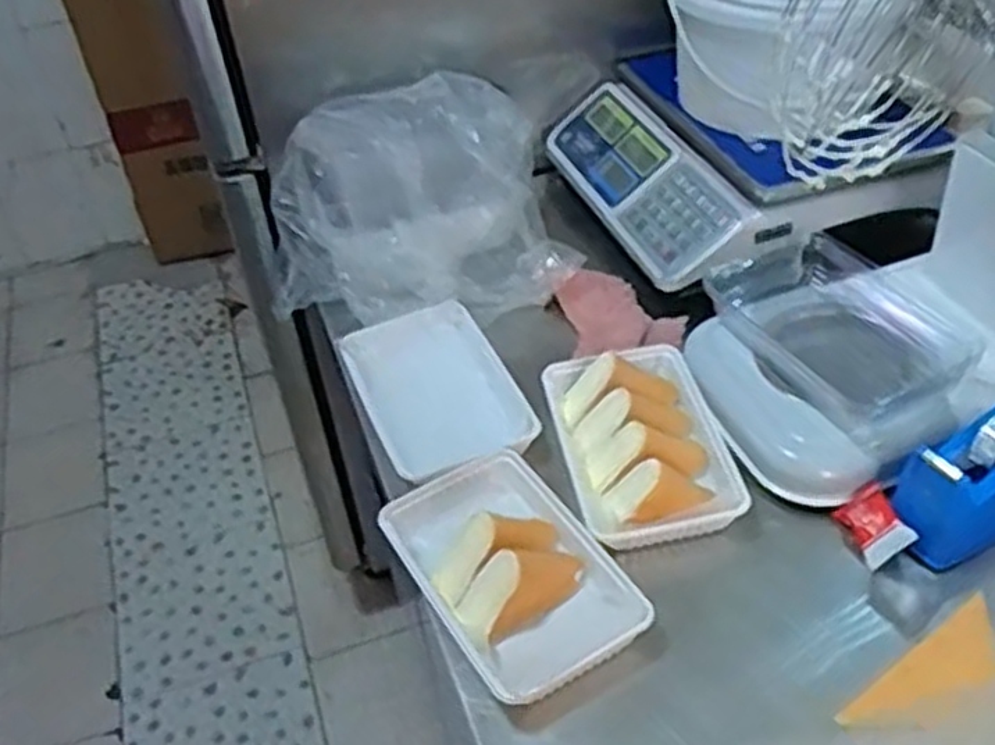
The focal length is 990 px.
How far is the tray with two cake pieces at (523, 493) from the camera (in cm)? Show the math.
Endpoints: (442, 474), (580, 676)
Actual size: about 18.6 cm
Apparent size = sqrt((580 - 442)^2 + (676 - 474)^2) = 245 px
Distance from the camera = focal length * actual size / apparent size = 990 * 18.6 / 245 = 75.2 cm
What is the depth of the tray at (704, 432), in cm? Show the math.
Endpoints: (622, 351), (682, 539)
Actual size: about 16.9 cm
Apparent size = sqrt((682 - 622)^2 + (539 - 351)^2) = 197 px
Distance from the camera = focal length * actual size / apparent size = 990 * 16.9 / 197 = 84.9 cm
